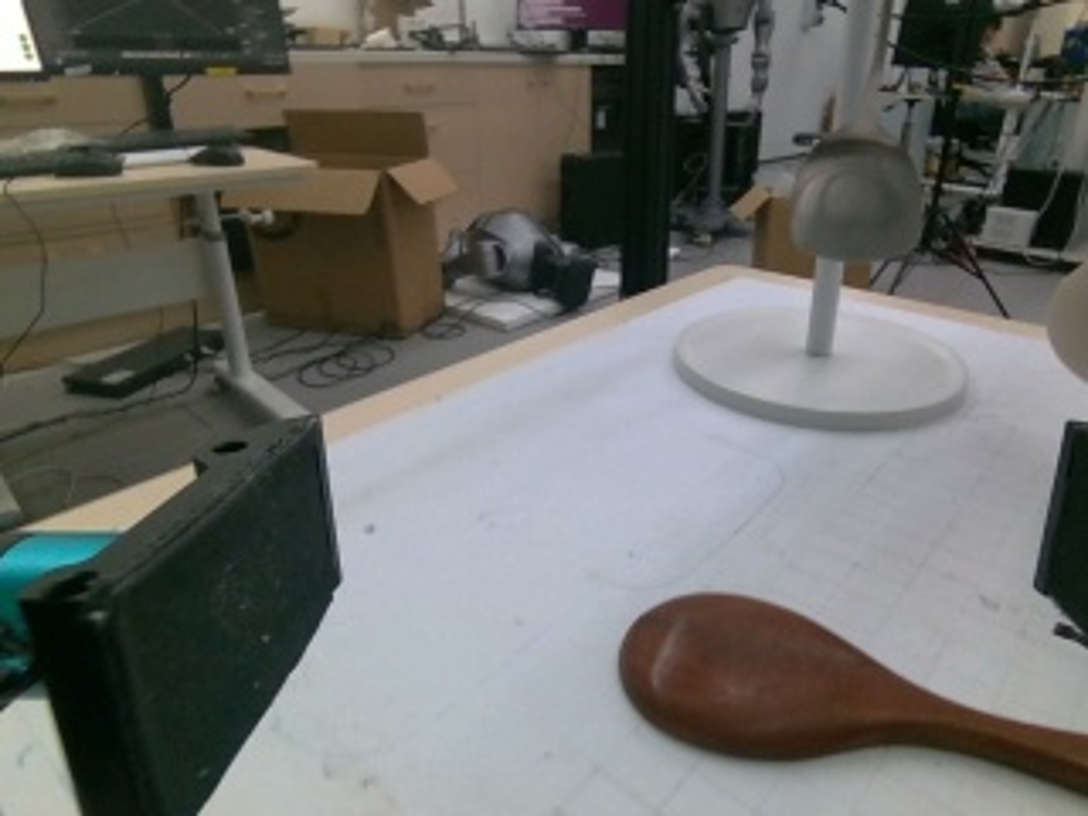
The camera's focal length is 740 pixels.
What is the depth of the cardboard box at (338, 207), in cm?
232.2
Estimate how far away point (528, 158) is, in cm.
328.6
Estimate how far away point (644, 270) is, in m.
1.639
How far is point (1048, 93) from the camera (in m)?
3.463
